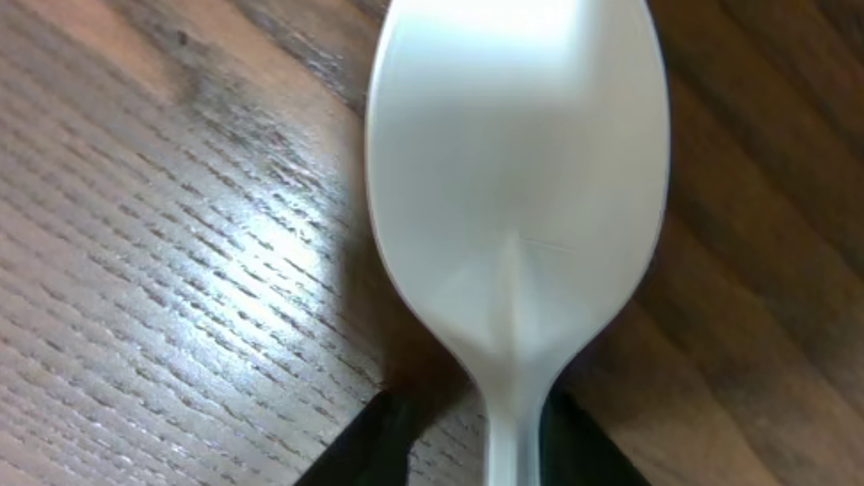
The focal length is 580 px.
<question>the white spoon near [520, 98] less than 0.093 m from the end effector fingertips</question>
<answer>yes</answer>
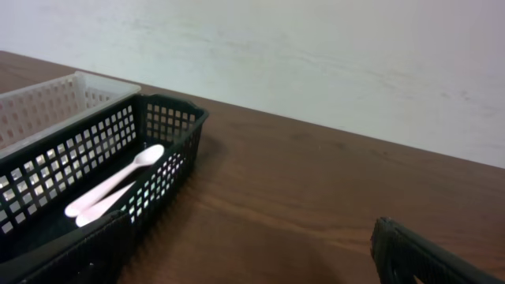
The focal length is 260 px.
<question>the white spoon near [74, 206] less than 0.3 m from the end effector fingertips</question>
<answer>yes</answer>
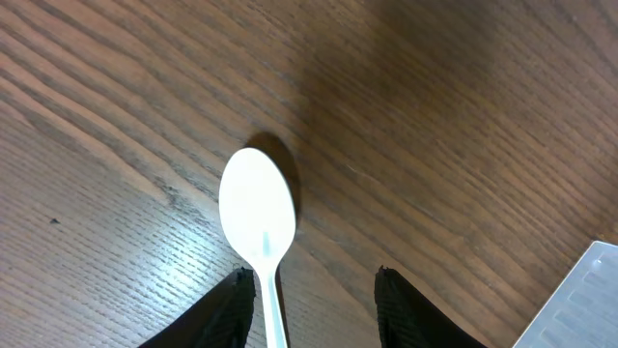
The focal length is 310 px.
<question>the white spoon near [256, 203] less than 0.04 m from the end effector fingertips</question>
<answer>no</answer>
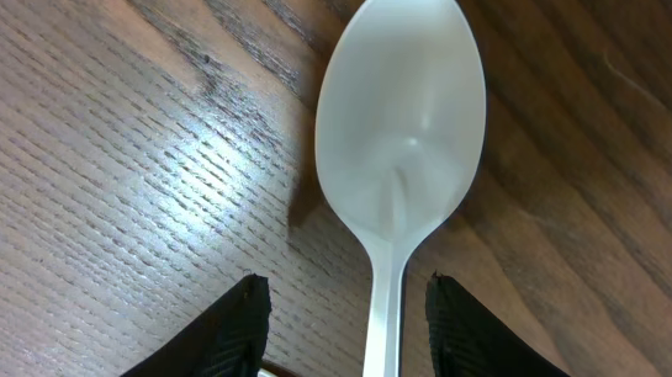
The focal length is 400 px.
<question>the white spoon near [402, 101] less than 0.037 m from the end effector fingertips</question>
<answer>no</answer>
